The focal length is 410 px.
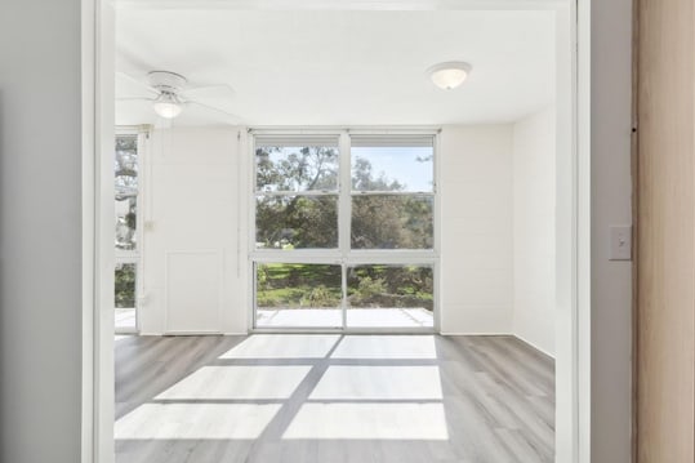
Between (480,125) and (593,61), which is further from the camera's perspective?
(480,125)

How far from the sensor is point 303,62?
2.88m

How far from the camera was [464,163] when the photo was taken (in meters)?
4.88

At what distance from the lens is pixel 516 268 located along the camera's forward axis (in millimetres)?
4862

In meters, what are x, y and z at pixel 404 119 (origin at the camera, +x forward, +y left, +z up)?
(4.60, -0.63, 1.25)

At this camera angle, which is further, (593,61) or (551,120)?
(551,120)

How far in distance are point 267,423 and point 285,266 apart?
2555 millimetres

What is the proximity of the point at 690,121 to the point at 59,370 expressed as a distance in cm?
233

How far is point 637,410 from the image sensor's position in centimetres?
153

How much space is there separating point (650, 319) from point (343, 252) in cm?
371

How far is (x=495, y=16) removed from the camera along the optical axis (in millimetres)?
2255

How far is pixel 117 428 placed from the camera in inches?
101

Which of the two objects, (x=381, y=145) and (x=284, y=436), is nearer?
(x=284, y=436)

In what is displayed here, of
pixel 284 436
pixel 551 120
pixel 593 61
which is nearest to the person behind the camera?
pixel 593 61

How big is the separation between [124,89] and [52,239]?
2357mm

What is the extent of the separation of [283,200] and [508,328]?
3089 millimetres

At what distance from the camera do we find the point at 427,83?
3359 mm

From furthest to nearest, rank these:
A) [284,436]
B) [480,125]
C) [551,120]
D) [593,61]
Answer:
[480,125] > [551,120] > [284,436] > [593,61]

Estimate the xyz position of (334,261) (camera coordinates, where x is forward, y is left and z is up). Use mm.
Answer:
(5014, 155, -356)

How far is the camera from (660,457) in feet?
4.66

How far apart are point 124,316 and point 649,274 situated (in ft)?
17.0

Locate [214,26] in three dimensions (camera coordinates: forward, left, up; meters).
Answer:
(2.36, 0.76, 1.17)

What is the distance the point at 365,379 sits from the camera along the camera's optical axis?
3.43 metres
